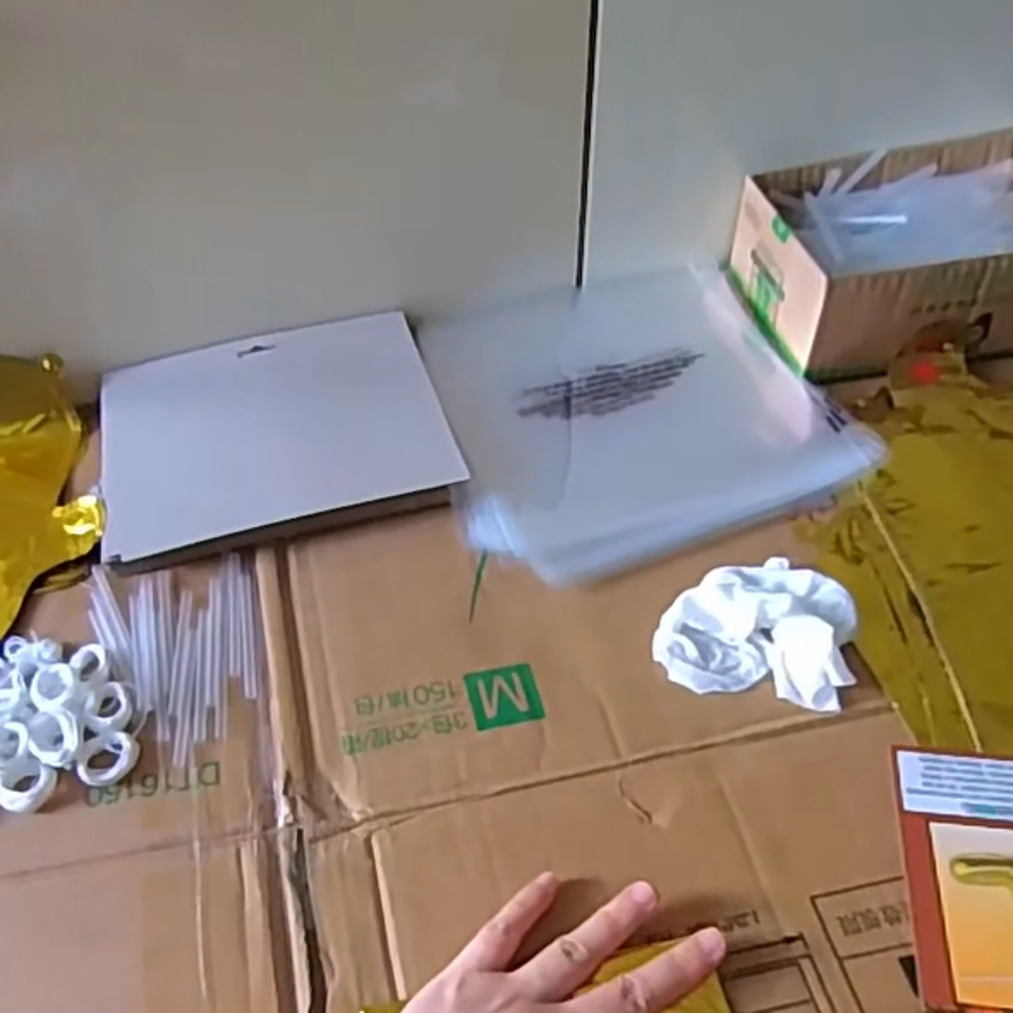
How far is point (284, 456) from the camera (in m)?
0.572
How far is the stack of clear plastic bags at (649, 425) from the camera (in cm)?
57.0
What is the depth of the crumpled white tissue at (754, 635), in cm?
46.2
